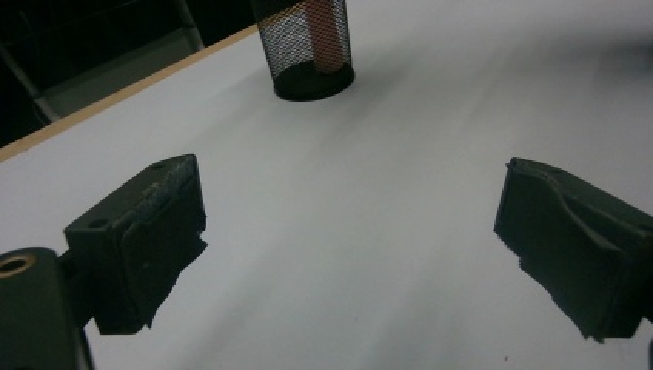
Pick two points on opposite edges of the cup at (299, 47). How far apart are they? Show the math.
Actual span ≈ 7.8 cm
Edges: (265, 52), (349, 42)
Apparent span = √((349 − 265)² + (52 − 42)²) = 85 px
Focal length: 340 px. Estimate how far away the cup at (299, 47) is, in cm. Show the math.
Distance = focal length × actual span ÷ apparent span = 340 × 7.8 ÷ 85 = 31.2 cm
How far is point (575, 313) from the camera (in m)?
0.07
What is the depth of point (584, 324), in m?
0.07
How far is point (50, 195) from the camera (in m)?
0.27
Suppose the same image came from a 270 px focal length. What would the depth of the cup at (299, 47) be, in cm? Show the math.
Distance = focal length × actual span ÷ apparent span = 270 × 7.8 ÷ 85 = 24.8 cm
